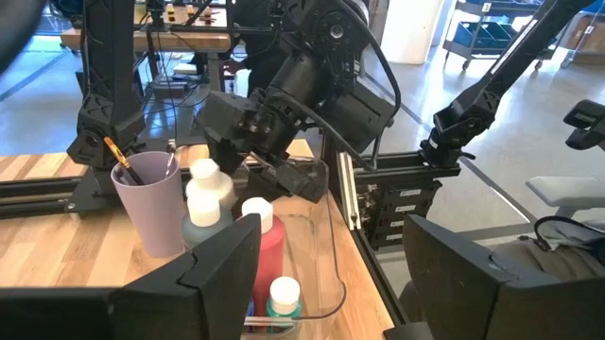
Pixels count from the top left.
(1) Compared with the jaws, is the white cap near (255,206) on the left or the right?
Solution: Left.
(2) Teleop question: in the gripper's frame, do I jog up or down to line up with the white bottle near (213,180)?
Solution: The gripper should go down.
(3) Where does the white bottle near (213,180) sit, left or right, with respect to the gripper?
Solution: From what I can see, left.
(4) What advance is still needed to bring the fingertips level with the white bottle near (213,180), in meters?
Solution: Approx. 0.195 m.
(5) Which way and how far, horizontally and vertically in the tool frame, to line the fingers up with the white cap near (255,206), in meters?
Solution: It's 0.055 m to the left and 0.067 m down in the gripper's frame.
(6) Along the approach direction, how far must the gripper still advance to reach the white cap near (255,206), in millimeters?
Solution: Still 152 mm.
